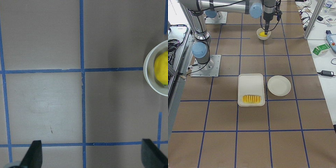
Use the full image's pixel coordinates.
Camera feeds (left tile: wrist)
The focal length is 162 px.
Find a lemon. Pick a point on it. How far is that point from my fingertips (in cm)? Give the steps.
Where the fingertips would meet: pixel (90, 142), depth ≈ 16.0 cm
Lemon: pixel (167, 68), depth ≈ 43.2 cm
Ahead = object depth - fingertip depth = 43.2 - 16.0 = 27.2 cm
Right of the fingertips ≈ 22.5 cm
Down from the fingertips ≈ -10.1 cm
Total distance = √(ahead² + right² + down²) = √(27.2² + 22.5² + (-10.1)²) = 36.7 cm
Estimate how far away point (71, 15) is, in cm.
46.7
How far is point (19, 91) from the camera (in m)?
0.501
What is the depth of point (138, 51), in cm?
48.3
